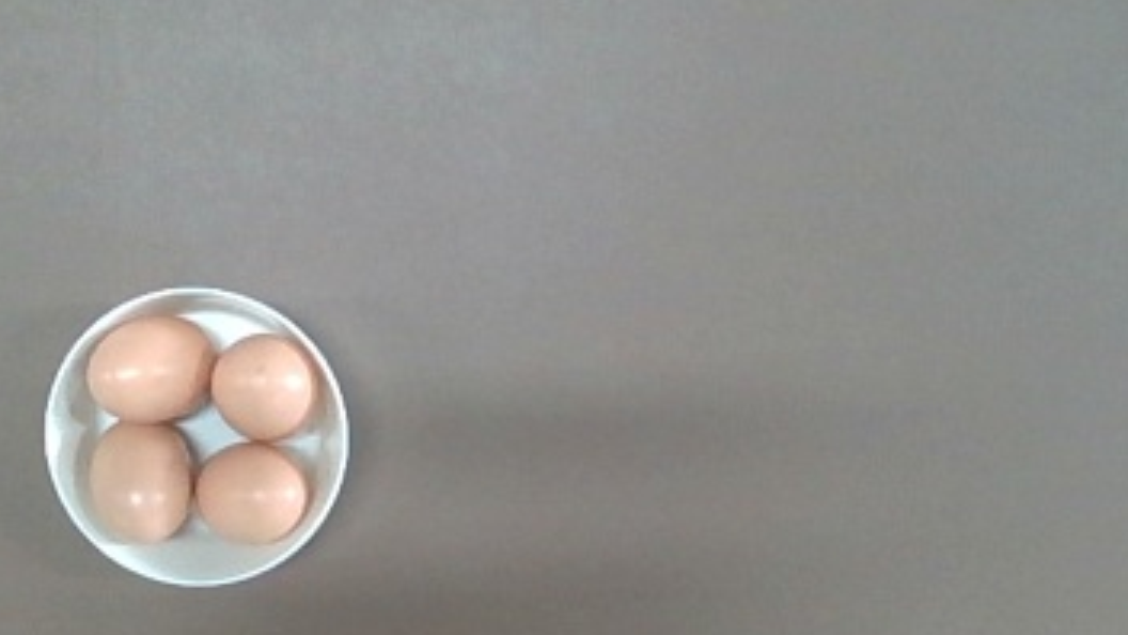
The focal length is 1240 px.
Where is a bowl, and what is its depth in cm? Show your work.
Pixel: (190, 556)
Endpoints: (46, 437), (347, 437)
Size in pixels = 347 - 46 = 301 px
Physical size ≈ 12.0 cm
Distance = focal length · physical size / size in pixels = 1240 · 12.0 / 301 = 49.4 cm
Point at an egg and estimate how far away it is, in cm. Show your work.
Pixel: (145, 370)
Endpoints: (88, 368), (209, 368)
Size in pixels = 209 - 88 = 121 px
Physical size ≈ 4.7 cm
Distance = focal length · physical size / size in pixels = 1240 · 4.7 / 121 = 48.2 cm
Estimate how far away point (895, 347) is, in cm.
52.6
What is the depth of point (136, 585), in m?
0.542
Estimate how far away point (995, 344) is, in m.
0.526
